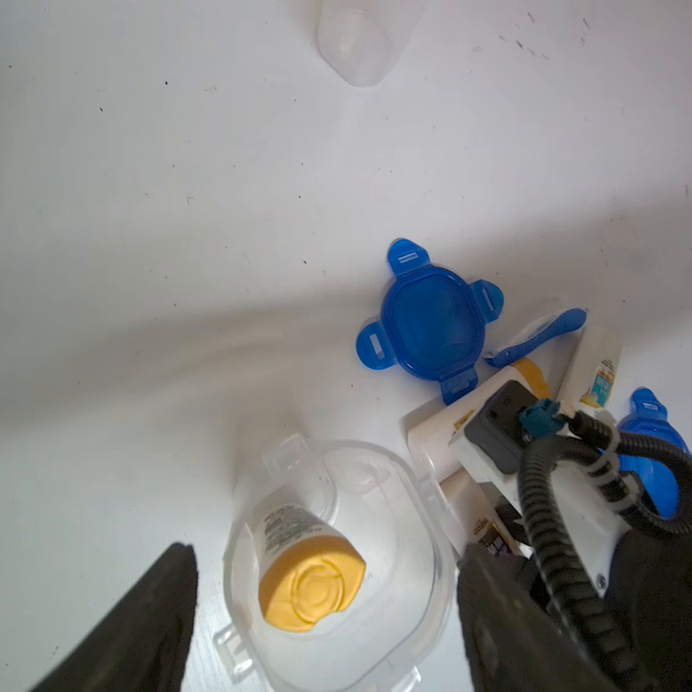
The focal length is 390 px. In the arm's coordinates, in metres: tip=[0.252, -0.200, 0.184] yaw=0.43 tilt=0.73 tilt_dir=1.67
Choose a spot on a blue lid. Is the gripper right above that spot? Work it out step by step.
Blue lid: pixel (427, 333)
Spot straight below the gripper: (256, 483)
Error right in the picture ~ 0.125 m
Error up in the picture ~ 0.100 m
Picture right, in the arm's axes = (cos(yaw), sin(yaw)) = (cos(0.43), sin(0.43)) = (0.909, 0.417)
Picture up, in the arm's axes = (-sin(yaw), cos(yaw)) = (-0.417, 0.909)
Move = error right * picture right + error up * picture up = 0.125 * (0.909, 0.417) + 0.100 * (-0.417, 0.909) = (0.072, 0.143) m
Goal = tip + move = (0.252, -0.200) + (0.072, 0.143) = (0.324, -0.057) m
Length of the move = sqrt(0.072**2 + 0.143**2) = 0.160 m
Lined up (within 0.02 m)? 0.160 >= 0.02, so no
